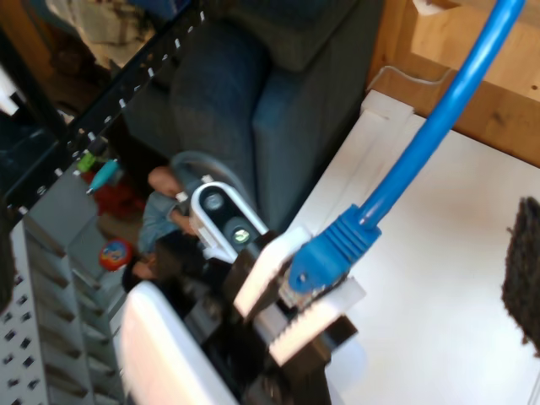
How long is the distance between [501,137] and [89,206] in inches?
117.34

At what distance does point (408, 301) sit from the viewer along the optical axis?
1.727 meters

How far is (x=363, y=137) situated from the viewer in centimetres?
205.4

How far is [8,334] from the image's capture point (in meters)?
2.862

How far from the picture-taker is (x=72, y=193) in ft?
12.280

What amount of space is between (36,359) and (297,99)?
89.28 inches

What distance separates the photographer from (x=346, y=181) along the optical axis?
1.967 m

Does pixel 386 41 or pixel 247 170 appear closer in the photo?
pixel 247 170

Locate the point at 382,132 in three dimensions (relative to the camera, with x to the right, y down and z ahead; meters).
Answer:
(0.426, -0.271, 2.057)

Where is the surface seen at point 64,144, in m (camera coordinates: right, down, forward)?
(-0.185, -0.049, 0.453)

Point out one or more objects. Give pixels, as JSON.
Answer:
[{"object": "blue boot", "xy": [333, 248]}]

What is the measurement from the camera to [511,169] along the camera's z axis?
1931mm

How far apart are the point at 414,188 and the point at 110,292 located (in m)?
3.149

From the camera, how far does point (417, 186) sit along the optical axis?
1.929m

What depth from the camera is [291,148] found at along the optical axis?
4.769 feet

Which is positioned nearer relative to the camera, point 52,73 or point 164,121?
point 164,121

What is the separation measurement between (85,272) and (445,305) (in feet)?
10.989

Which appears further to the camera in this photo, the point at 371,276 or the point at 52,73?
the point at 52,73
